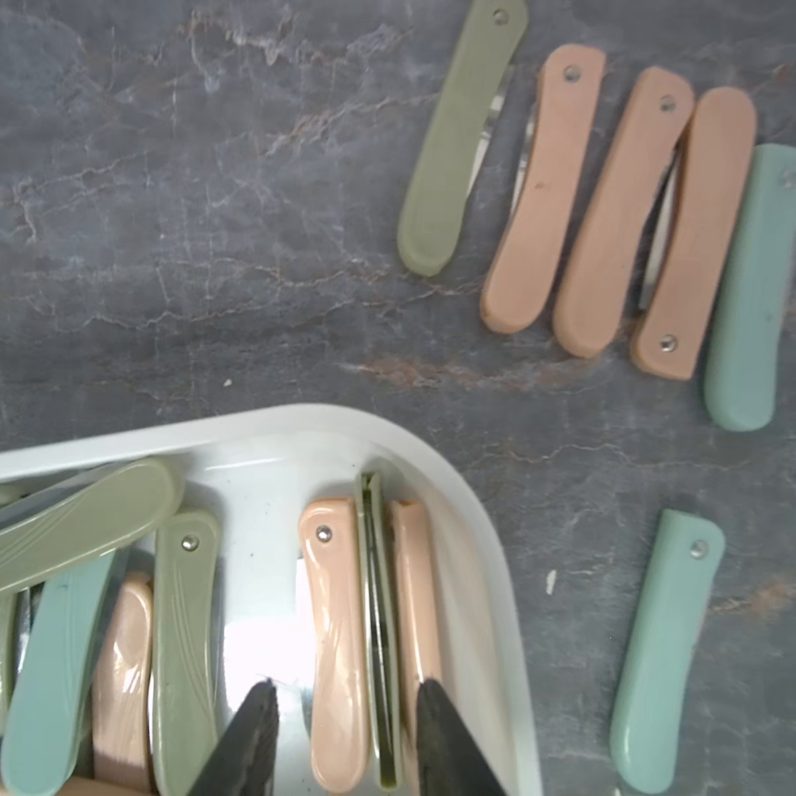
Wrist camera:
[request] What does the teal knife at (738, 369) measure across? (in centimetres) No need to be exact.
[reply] 2 centimetres
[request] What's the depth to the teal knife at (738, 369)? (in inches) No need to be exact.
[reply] 6 inches
